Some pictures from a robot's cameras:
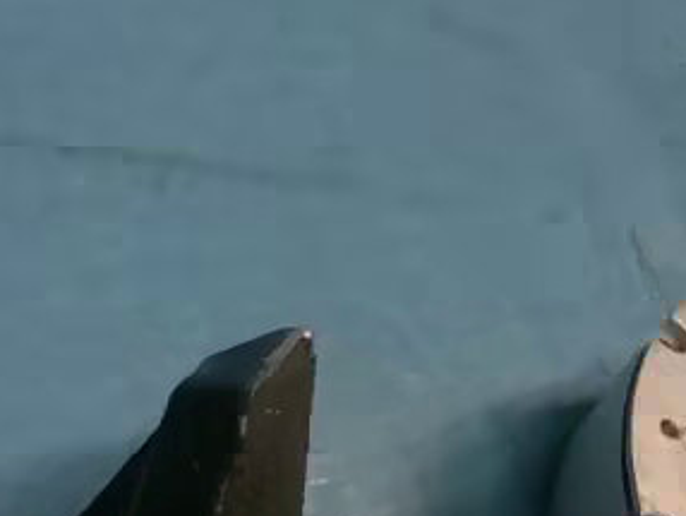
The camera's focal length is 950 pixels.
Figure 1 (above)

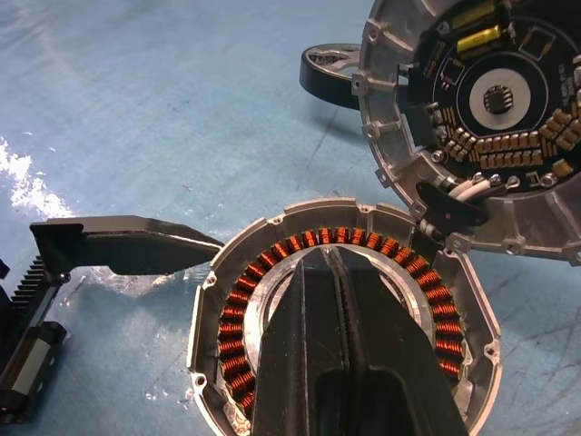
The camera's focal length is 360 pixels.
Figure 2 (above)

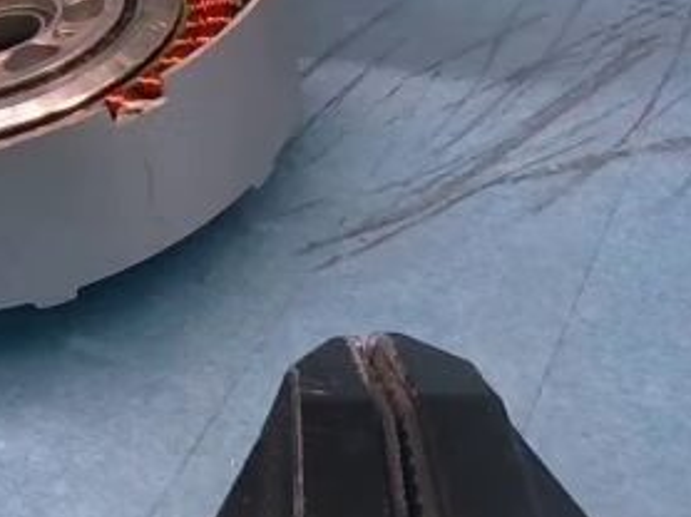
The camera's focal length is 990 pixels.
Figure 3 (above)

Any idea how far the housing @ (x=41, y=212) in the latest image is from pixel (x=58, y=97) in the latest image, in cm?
Roughly 2.3 cm.
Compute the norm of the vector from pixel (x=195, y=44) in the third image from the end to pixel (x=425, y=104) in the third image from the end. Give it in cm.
Roughly 5.4 cm.
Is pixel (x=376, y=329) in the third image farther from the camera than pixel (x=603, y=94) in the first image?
No.
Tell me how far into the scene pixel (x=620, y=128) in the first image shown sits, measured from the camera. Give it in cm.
Roughly 25.1 cm.
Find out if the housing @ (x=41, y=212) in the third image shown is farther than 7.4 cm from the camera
Yes.
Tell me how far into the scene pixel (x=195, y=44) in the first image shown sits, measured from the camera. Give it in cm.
Roughly 17.7 cm.
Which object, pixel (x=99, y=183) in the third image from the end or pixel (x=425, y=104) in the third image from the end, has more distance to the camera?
Pixel (x=425, y=104) in the third image from the end.
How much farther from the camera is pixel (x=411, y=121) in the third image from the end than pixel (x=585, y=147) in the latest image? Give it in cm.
3.2 cm.
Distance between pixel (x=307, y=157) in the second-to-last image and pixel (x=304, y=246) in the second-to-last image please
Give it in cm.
Roughly 9.0 cm.
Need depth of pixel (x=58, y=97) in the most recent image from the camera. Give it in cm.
Roughly 14.3 cm.
